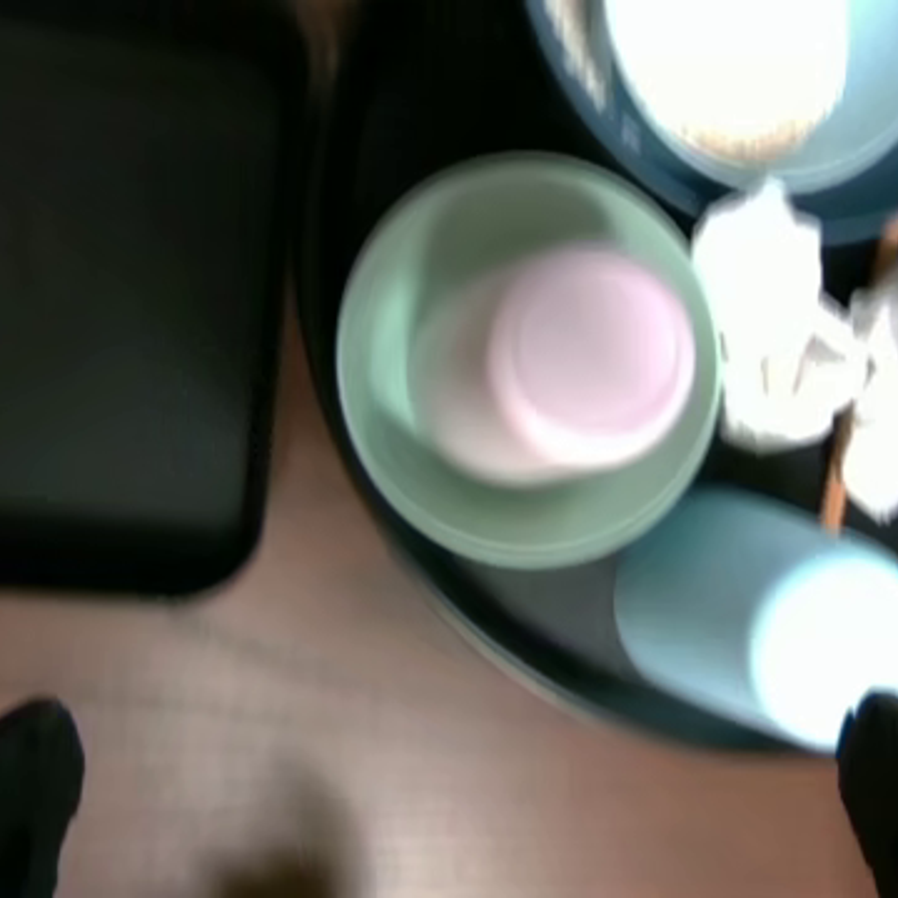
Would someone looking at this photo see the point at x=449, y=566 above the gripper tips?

Yes.

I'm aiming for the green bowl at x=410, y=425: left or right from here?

Left.

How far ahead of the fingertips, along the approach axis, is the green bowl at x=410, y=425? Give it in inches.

6.2 inches.

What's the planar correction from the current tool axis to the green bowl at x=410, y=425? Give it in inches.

0.6 inches left, then 1.2 inches down.

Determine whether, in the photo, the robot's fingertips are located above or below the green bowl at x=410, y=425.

Below.

